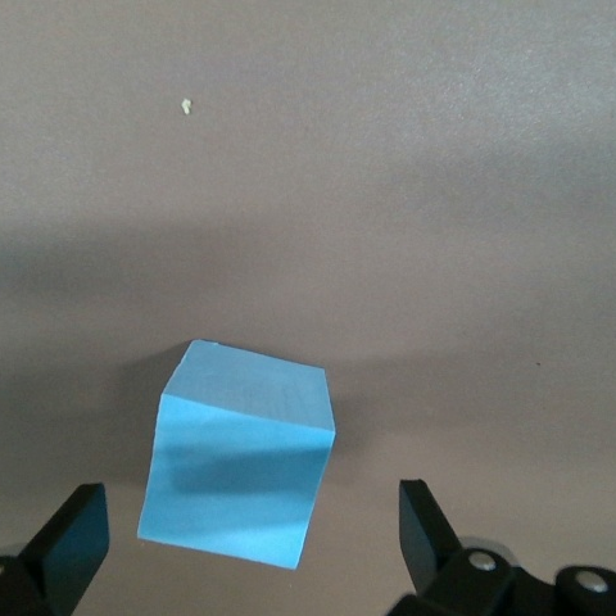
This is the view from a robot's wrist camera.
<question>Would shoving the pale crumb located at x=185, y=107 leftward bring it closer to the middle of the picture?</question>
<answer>No</answer>
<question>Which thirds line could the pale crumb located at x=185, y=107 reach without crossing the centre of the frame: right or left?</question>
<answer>Left</answer>
